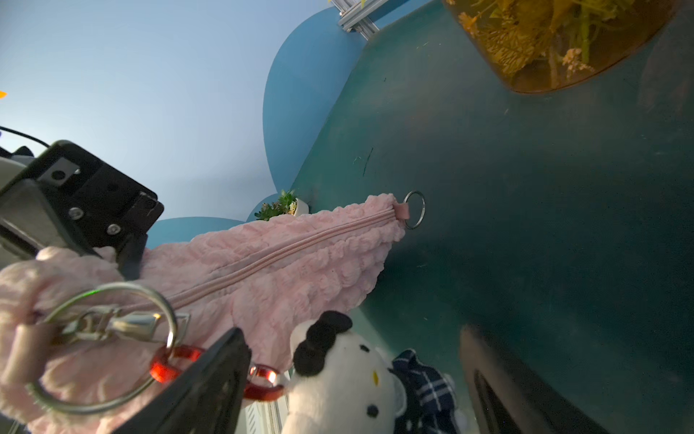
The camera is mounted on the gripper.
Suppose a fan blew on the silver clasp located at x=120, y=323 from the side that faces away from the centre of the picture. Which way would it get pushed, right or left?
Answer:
right
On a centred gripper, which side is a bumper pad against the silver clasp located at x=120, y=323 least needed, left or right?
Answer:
right
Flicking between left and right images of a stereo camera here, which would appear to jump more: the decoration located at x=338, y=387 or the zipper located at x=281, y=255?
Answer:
the decoration
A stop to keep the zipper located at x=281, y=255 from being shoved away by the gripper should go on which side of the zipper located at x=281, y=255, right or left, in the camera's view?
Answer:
left
